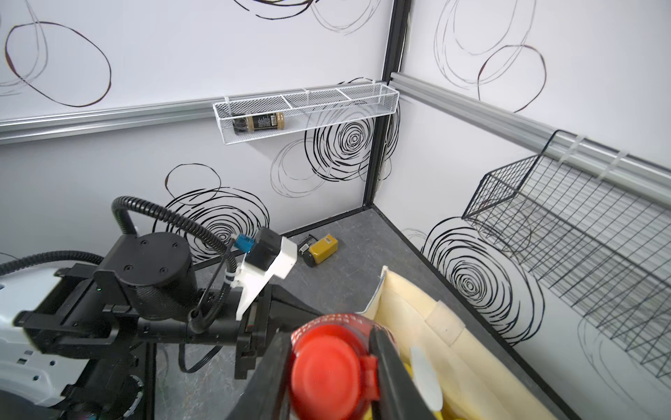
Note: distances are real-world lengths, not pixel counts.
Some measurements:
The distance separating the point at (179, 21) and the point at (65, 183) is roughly 378 millimetres.
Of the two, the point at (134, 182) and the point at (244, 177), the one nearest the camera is the point at (134, 182).
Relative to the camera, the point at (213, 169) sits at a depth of 602 millimetres.
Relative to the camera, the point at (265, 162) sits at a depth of 659 millimetres.
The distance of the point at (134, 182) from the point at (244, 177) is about 243 millimetres.
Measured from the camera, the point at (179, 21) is 424 millimetres away.
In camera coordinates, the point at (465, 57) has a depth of 503 millimetres.
